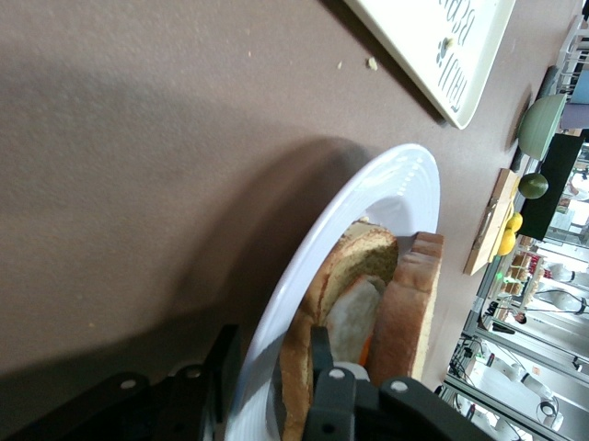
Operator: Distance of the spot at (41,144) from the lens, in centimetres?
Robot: 8.4 centimetres
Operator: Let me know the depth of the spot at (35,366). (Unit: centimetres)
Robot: 9.9 centimetres
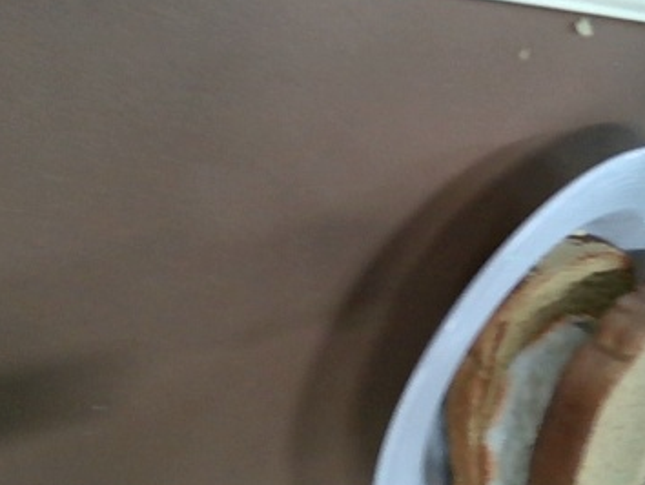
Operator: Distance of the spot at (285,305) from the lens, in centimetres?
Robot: 22.9 centimetres
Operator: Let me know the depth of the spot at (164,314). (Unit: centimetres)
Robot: 20.1 centimetres
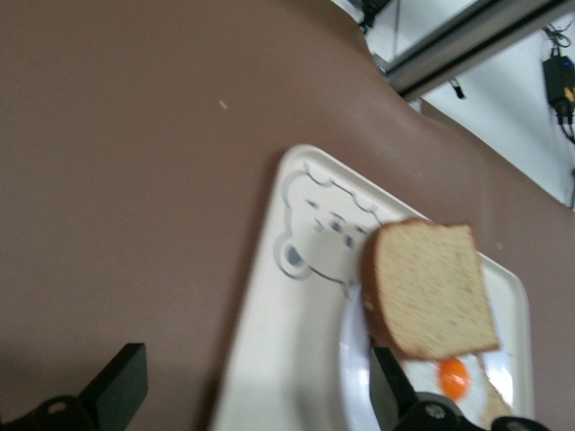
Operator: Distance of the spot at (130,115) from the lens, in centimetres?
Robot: 25.0 centimetres
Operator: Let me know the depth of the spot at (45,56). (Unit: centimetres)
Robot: 22.8 centimetres
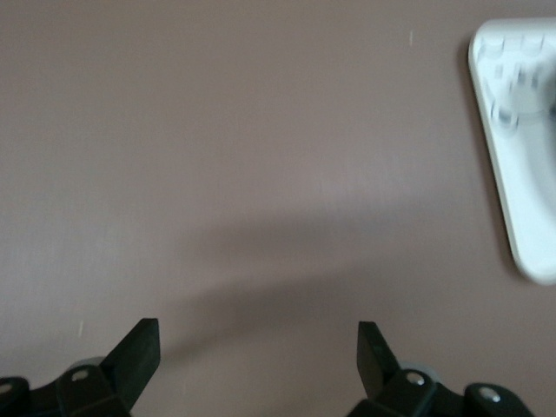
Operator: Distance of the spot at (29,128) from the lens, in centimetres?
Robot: 24.4 centimetres
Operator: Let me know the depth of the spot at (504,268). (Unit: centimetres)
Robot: 33.5 centimetres
